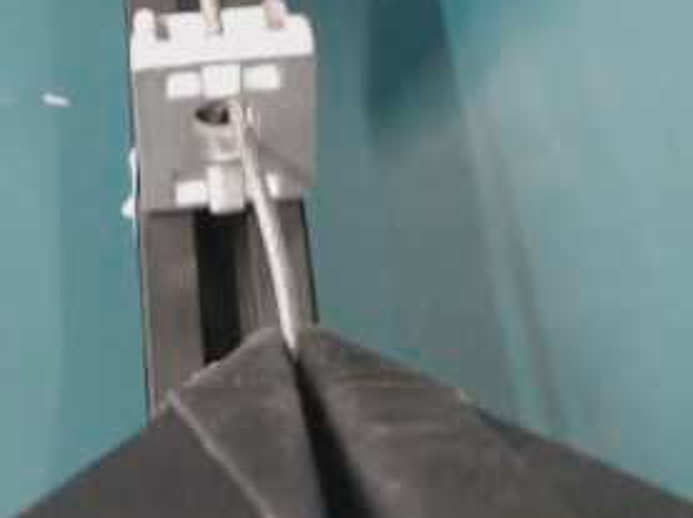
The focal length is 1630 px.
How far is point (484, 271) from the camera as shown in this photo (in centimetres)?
23.2

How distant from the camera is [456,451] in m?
0.11

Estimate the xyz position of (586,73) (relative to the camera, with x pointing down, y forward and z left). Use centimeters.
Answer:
(-2.8, 25.2, -3.6)

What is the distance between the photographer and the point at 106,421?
21.7cm

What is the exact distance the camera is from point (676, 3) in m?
0.26

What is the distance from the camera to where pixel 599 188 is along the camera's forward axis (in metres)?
0.24

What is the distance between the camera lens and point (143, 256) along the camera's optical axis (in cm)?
18.8

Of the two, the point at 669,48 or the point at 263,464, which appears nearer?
the point at 263,464

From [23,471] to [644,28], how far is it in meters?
0.12

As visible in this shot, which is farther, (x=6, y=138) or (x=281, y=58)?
(x=6, y=138)

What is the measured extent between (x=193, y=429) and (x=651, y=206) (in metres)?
0.14

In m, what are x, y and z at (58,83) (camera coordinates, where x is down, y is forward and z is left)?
(-0.027, 0.247, 0.044)

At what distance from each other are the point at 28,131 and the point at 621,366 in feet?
0.30

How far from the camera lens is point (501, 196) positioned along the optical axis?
9.42 inches

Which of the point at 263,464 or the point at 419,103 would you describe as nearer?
the point at 263,464

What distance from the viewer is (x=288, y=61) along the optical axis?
170 mm

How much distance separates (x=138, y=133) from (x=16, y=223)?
6.2 centimetres

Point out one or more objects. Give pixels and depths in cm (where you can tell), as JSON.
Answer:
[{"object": "wire", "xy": [263, 213]}, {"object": "metal fitting", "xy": [213, 116], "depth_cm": 17.9}]
